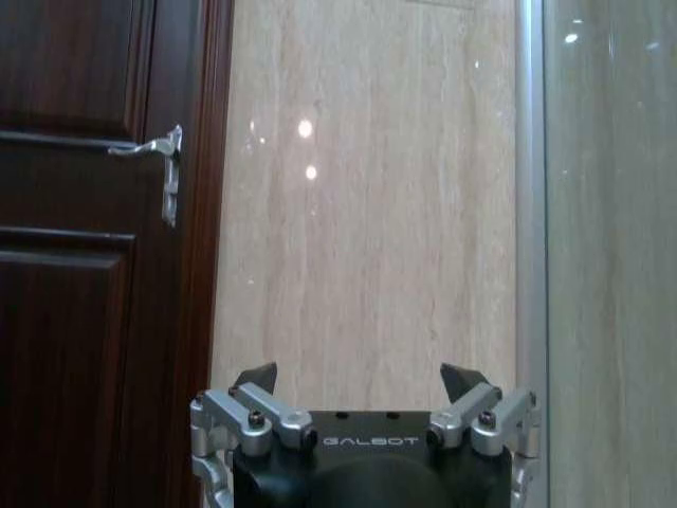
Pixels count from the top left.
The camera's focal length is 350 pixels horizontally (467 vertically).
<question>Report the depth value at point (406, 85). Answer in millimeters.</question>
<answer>600</answer>
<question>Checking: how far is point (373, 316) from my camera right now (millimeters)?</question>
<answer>564</answer>
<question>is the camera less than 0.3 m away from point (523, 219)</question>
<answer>nope</answer>
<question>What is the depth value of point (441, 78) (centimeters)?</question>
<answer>61</answer>
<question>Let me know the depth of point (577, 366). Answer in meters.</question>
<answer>0.57</answer>
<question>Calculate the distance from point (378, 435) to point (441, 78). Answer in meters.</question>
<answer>0.58</answer>
